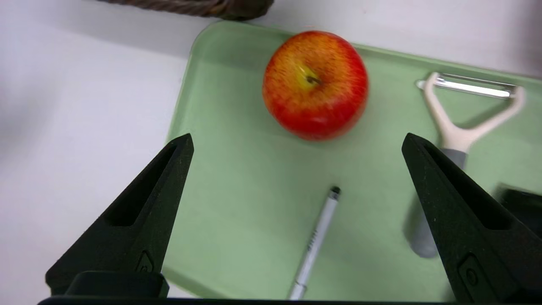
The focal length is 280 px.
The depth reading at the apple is 18.9 cm.
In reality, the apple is 7.2 cm wide.
